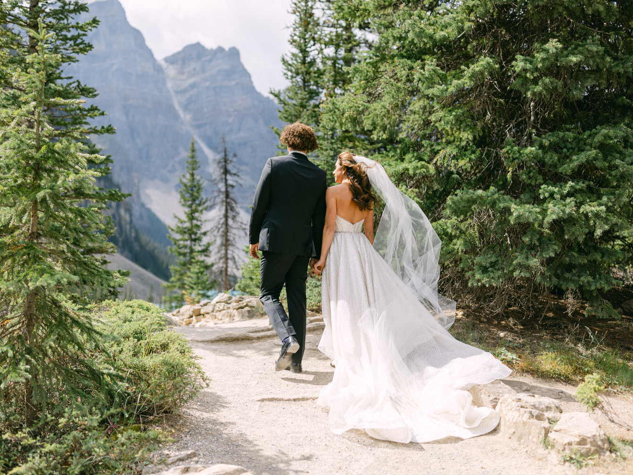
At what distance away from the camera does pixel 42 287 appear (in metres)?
2.58

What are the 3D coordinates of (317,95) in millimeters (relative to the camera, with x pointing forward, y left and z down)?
(15257, -39, -5455)

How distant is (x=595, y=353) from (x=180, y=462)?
4996 mm

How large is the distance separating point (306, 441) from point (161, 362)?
4.23 ft

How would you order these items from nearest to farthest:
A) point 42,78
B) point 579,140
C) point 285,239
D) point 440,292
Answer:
point 42,78 → point 285,239 → point 579,140 → point 440,292

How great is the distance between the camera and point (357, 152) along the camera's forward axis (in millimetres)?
8280

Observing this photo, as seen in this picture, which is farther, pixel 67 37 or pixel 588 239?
pixel 67 37

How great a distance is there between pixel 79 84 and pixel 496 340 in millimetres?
10129

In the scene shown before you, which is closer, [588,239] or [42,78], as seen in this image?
[42,78]

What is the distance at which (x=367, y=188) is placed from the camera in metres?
4.33

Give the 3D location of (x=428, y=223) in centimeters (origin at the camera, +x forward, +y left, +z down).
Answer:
(457, -129, -16)

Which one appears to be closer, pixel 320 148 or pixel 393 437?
pixel 393 437

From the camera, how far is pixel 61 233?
8.62 feet

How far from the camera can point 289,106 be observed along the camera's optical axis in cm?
1500

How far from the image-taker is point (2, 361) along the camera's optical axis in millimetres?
2393

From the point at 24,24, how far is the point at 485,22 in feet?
30.5

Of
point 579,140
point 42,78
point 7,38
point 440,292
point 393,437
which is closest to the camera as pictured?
point 42,78

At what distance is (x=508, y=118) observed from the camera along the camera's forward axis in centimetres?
592

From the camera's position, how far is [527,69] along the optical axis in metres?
4.79

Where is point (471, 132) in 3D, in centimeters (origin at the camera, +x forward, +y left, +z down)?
(556, -218, -147)

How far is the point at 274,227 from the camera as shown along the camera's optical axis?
410cm

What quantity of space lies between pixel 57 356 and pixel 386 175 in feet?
11.3

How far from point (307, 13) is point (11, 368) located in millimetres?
15451
